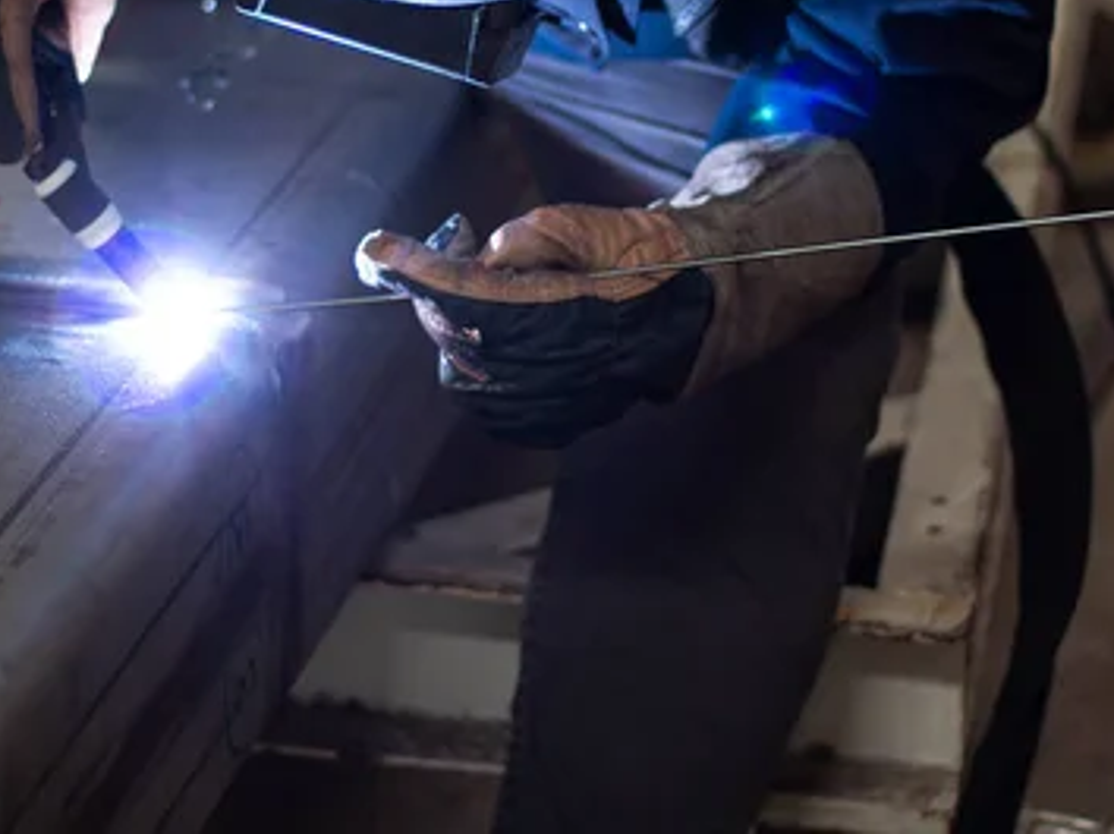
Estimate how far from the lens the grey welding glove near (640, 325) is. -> about 1.6 m
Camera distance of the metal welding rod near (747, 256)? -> about 1.6 m
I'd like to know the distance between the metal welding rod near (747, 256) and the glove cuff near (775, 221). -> about 0.1 m
